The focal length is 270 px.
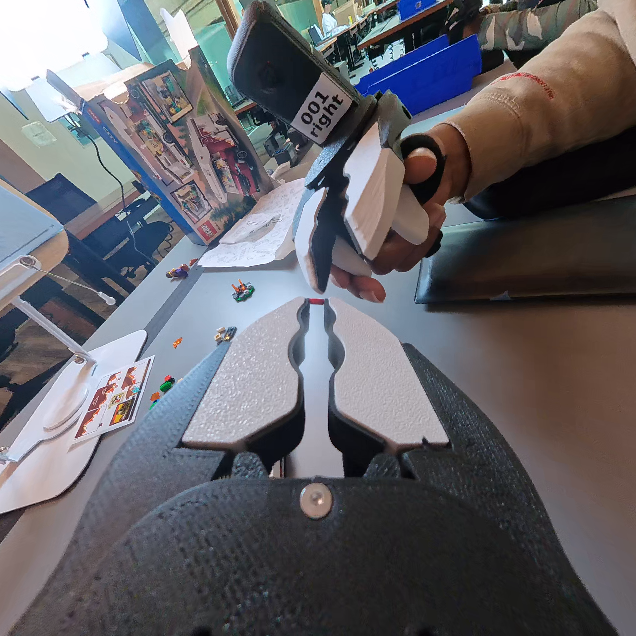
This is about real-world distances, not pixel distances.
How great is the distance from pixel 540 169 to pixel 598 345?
0.651 feet

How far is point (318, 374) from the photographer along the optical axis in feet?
0.80

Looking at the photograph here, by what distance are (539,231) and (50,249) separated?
519 millimetres

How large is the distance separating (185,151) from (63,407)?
45.2 centimetres

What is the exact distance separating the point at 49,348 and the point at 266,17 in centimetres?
342.6

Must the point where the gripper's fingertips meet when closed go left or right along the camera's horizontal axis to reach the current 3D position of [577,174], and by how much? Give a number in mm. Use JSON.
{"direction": "right", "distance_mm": 245}

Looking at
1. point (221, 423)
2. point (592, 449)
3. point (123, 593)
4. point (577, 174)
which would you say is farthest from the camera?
point (577, 174)

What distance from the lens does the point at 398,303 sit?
0.857ft

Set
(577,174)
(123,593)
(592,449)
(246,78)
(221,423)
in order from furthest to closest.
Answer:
(577,174) > (246,78) > (592,449) > (221,423) > (123,593)

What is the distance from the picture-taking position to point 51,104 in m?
0.50

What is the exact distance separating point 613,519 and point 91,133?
5.44m

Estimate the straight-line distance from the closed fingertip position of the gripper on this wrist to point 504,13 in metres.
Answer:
1.01

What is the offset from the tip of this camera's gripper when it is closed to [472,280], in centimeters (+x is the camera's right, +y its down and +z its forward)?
(13.3, -2.3, 8.5)

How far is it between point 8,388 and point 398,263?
2512 millimetres

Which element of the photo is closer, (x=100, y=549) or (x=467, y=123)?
(x=100, y=549)

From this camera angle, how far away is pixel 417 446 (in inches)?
2.50

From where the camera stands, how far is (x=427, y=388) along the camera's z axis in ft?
0.26

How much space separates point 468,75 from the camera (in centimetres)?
63.9

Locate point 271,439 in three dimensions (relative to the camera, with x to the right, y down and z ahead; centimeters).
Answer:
(-1.2, 3.1, 6.8)

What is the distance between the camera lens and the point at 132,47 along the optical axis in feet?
1.67

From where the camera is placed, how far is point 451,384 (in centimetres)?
8.0

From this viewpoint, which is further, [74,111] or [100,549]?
[74,111]

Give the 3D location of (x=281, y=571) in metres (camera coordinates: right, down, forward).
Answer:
(-0.006, 0.039, 0.042)

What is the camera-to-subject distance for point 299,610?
38 mm

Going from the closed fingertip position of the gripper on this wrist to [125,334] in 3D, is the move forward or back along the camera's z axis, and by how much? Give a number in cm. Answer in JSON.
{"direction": "forward", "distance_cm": 29.8}

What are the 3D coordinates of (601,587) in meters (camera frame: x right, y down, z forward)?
(0.122, 0.116, 0.115)
